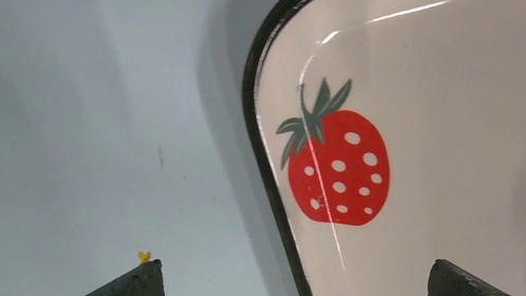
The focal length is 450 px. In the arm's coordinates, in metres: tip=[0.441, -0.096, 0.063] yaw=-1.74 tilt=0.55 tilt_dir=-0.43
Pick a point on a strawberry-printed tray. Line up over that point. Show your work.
Strawberry-printed tray: at (451, 79)
Spot straight below the gripper: (278, 226)
Error right in the picture ≈ 0.072 m
Error up in the picture ≈ 0.058 m
Picture right, in the arm's axes = (cos(yaw), sin(yaw)) = (cos(-1.74), sin(-1.74)) = (-0.168, -0.986)
Picture up, in the arm's axes = (-sin(yaw), cos(yaw)) = (0.986, -0.168)
Move = error right · picture right + error up · picture up = 0.072 · (-0.168, -0.986) + 0.058 · (0.986, -0.168) = (0.045, -0.081) m
Goal = tip + move = (0.441, -0.096) + (0.045, -0.081) = (0.486, -0.177) m
Length of the move = √(0.045² + (-0.081)²) = 0.093 m
Already lined up (within 0.02 m)? 0.093 ≥ 0.02, so no
